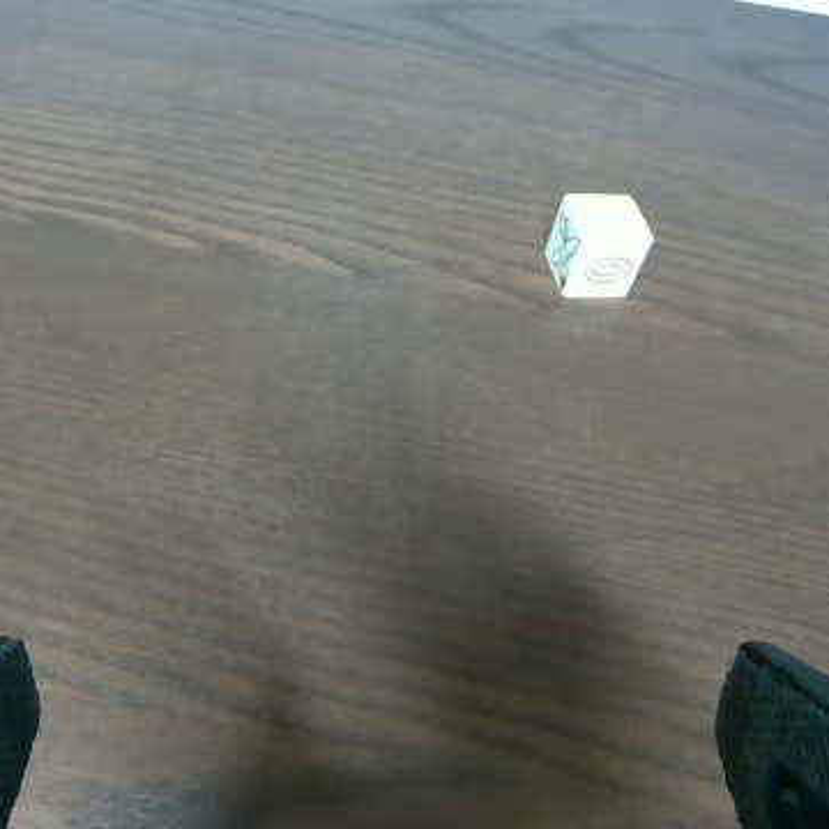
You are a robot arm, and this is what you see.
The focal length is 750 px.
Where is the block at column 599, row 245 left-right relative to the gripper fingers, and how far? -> 8.9 centimeters right.
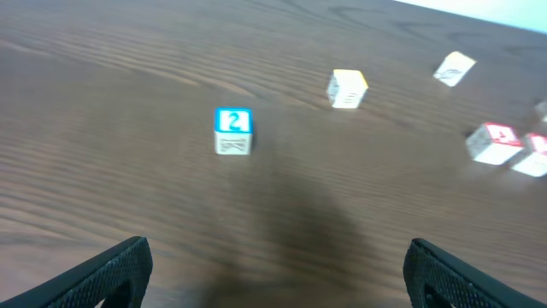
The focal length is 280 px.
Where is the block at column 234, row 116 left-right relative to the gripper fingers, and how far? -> 3.5 centimeters left.
